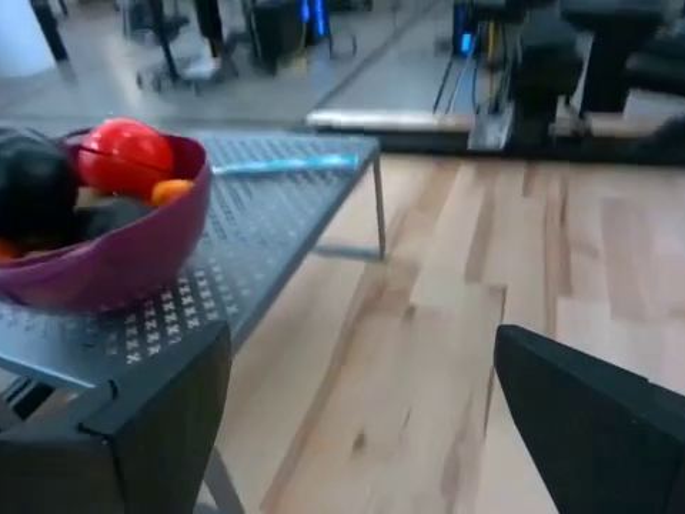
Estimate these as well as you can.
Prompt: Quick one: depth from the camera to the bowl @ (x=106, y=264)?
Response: Around 201 mm.

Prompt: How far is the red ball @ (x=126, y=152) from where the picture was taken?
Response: Around 263 mm.

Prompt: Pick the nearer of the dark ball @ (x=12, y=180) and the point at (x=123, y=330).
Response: The dark ball @ (x=12, y=180).

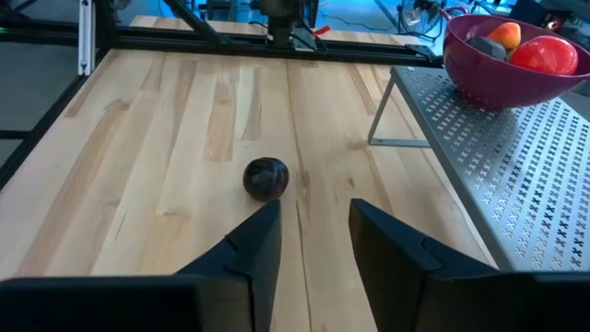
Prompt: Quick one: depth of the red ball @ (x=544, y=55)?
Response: Around 288 mm.

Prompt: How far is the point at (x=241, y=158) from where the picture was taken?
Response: Around 453 mm.

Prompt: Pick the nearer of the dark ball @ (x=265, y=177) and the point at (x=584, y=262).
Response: The point at (x=584, y=262).

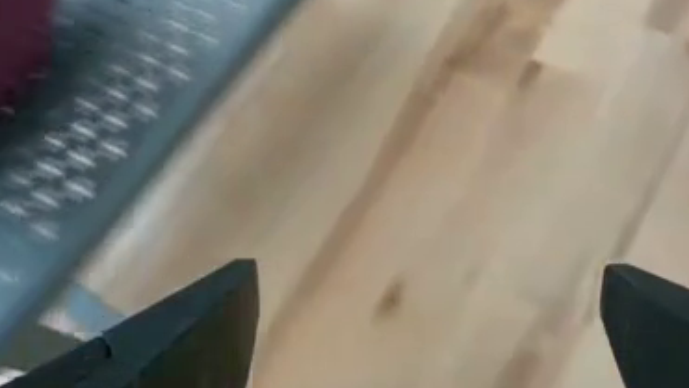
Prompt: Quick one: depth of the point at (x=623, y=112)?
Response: Around 295 mm.

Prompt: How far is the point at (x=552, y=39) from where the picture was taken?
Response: Around 326 mm.

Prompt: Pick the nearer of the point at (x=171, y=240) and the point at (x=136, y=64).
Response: The point at (x=136, y=64).

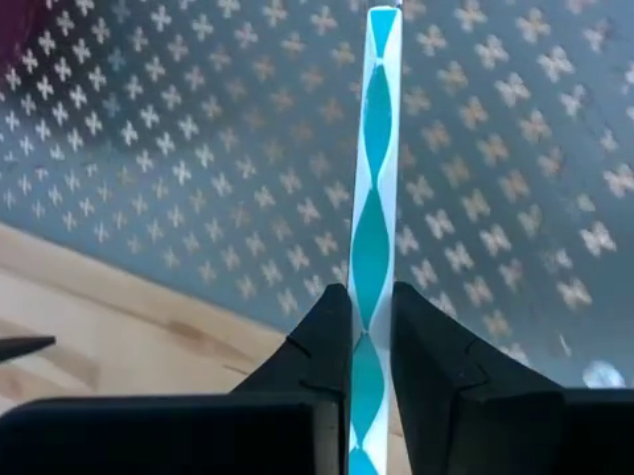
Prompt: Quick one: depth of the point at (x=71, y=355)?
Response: Around 402 mm.

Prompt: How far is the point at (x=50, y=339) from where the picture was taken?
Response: Around 306 mm.

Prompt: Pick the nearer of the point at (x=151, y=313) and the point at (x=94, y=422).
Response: The point at (x=94, y=422).

